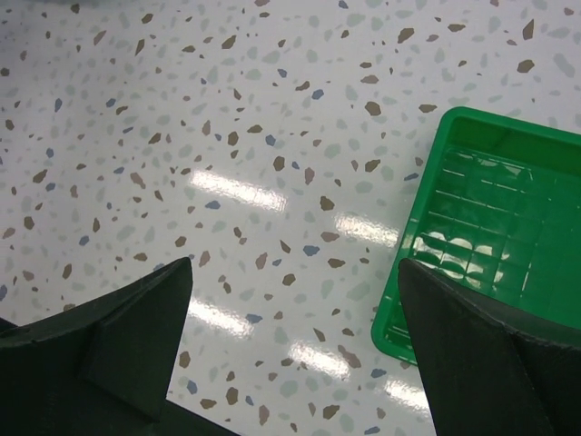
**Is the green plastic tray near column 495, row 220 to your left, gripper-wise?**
No.

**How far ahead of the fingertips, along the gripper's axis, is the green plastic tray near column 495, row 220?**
The approach-axis offset between the TCP and the green plastic tray near column 495, row 220 is 16.3 cm.

